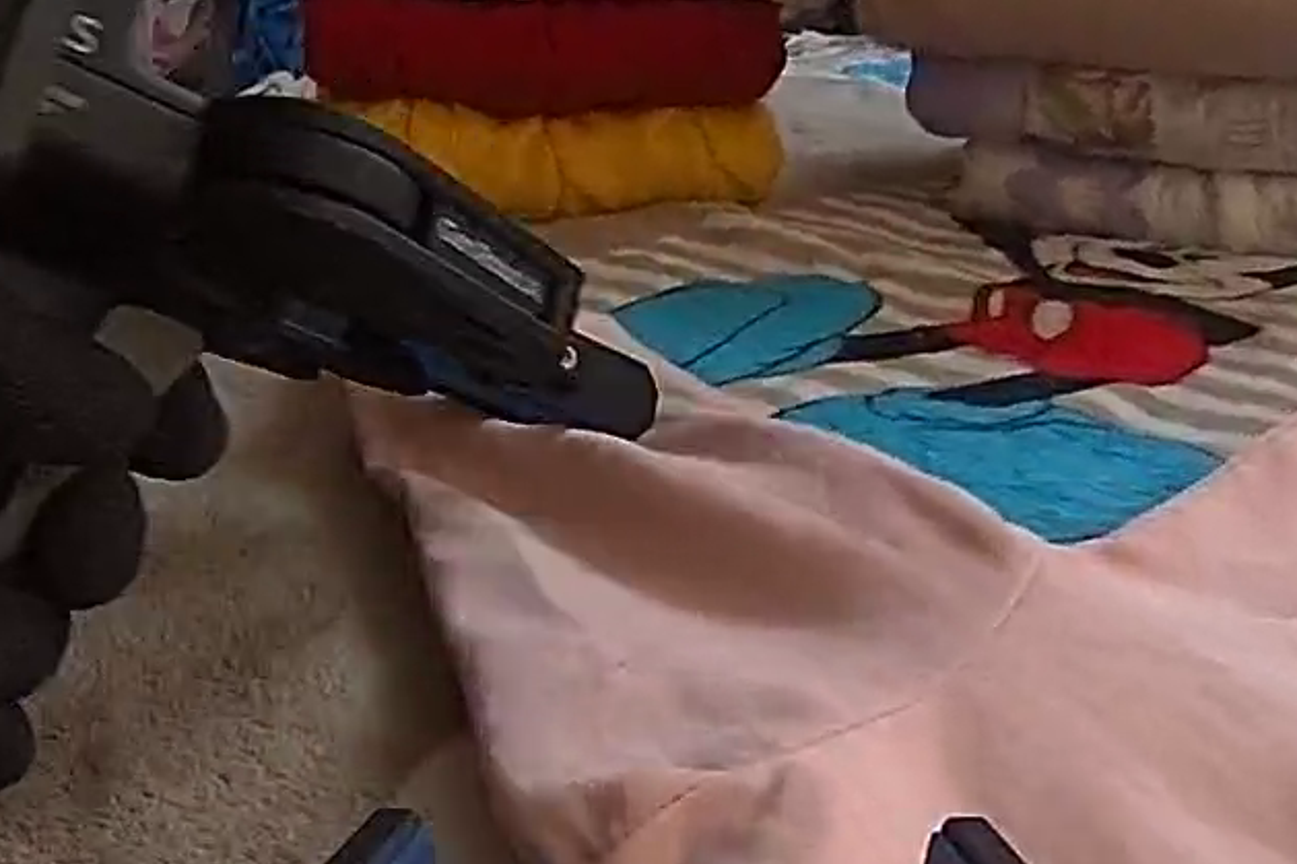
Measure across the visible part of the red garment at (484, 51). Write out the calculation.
True span ≈ 19.4 cm
Edge pixels: (306, 47), (782, 60)
Span in the image = √((782 - 306)² + (60 - 47)²) = 476 px
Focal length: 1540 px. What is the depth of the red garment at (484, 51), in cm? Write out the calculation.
Depth = focal length × true span / span in the image = 1540 × 19.4 / 476 = 62.8 cm
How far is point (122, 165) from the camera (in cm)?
24.3
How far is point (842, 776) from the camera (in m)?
0.224
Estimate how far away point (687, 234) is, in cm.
58.2
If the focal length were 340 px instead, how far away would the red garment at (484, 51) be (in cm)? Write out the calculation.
Depth = focal length × true span / span in the image = 340 × 19.4 / 476 = 13.9 cm
